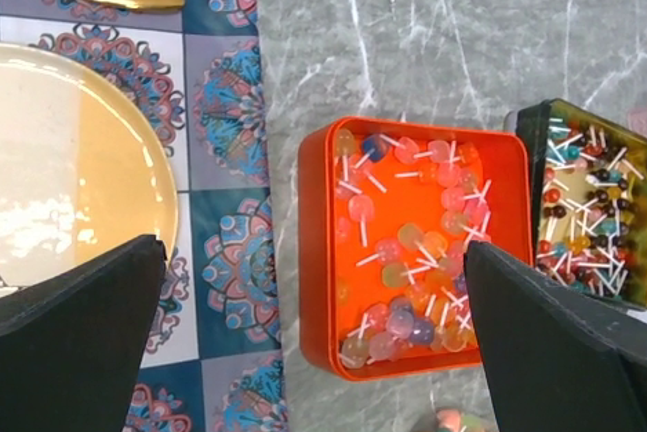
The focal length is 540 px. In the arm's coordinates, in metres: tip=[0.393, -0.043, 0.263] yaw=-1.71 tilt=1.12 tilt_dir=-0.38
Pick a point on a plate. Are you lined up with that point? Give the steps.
Plate: pixel (31, 167)
Spot straight below the gripper: (166, 273)
Gap right in the image: about -0.087 m
Gap up in the image: about 0.063 m
Image right, in the arm's axes = (cos(yaw), sin(yaw)) = (cos(-1.71), sin(-1.71)) = (-0.139, -0.990)
Image up, in the arm's axes = (-sin(yaw), cos(yaw)) = (0.990, -0.139)
Move = gap right * image right + gap up * image up = -0.087 * (-0.139, -0.990) + 0.063 * (0.990, -0.139) = (0.074, 0.077) m
Goal = tip + move = (0.393, -0.043) + (0.074, 0.077) = (0.467, 0.034) m
Length of the move = sqrt(0.074^2 + 0.077^2) = 0.107 m
Lined up (within 0.02 m)? 0.107 >= 0.02, so no
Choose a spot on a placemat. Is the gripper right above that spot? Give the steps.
Placemat: pixel (208, 392)
Spot straight below the gripper: (166, 273)
Gap right in the image: about 0.034 m
Gap up in the image: about -0.080 m
Image right, in the arm's axes = (cos(yaw), sin(yaw)) = (cos(-1.71), sin(-1.71)) = (-0.139, -0.990)
Image up, in the arm's axes = (-sin(yaw), cos(yaw)) = (0.990, -0.139)
Move = gap right * image right + gap up * image up = 0.034 * (-0.139, -0.990) + (-0.080) * (0.990, -0.139) = (-0.084, -0.023) m
Goal = tip + move = (0.393, -0.043) + (-0.084, -0.023) = (0.309, -0.066) m
Length of the move = sqrt((-0.084)^2 + (-0.023)^2) = 0.087 m
Lined up (within 0.02 m)? 0.087 >= 0.02, so no
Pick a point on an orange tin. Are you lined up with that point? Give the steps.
Orange tin: pixel (329, 319)
Spot straight below the gripper: (166, 273)
Gap right in the image: about 0.101 m
Gap up in the image: about -0.029 m
Image right, in the arm's axes = (cos(yaw), sin(yaw)) = (cos(-1.71), sin(-1.71)) = (-0.139, -0.990)
Image up, in the arm's axes = (-sin(yaw), cos(yaw)) = (0.990, -0.139)
Move = gap right * image right + gap up * image up = 0.101 * (-0.139, -0.990) + (-0.029) * (0.990, -0.139) = (-0.043, -0.096) m
Goal = tip + move = (0.393, -0.043) + (-0.043, -0.096) = (0.350, -0.139) m
Length of the move = sqrt((-0.043)^2 + (-0.096)^2) = 0.105 m
Lined up (within 0.02 m)? 0.105 >= 0.02, so no
